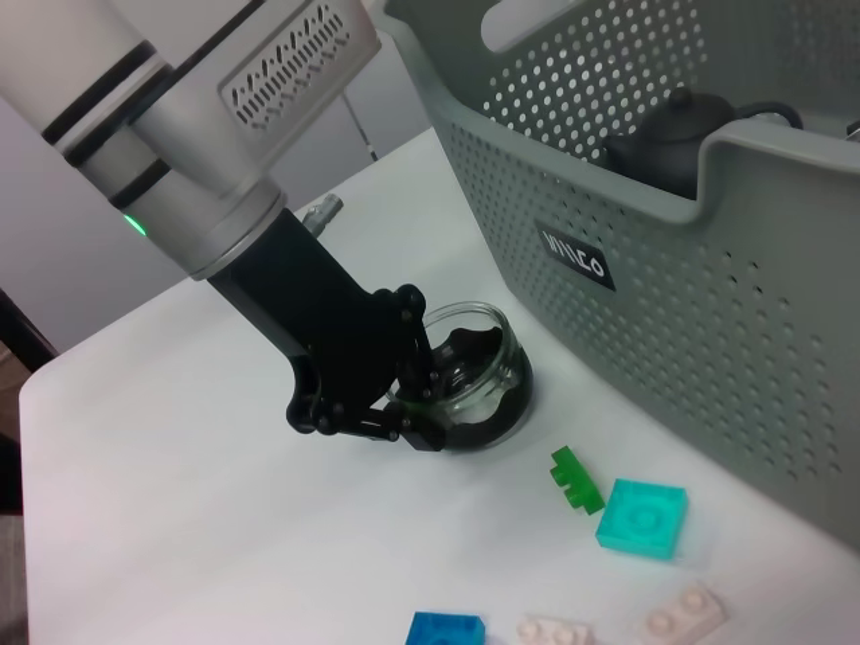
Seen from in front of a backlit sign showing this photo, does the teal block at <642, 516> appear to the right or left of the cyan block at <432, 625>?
right

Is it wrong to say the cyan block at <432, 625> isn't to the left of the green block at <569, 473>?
yes

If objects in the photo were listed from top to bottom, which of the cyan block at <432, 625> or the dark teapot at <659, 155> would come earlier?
the dark teapot

